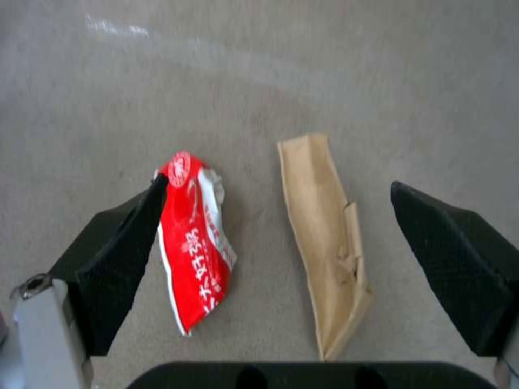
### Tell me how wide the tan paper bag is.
0.069 m

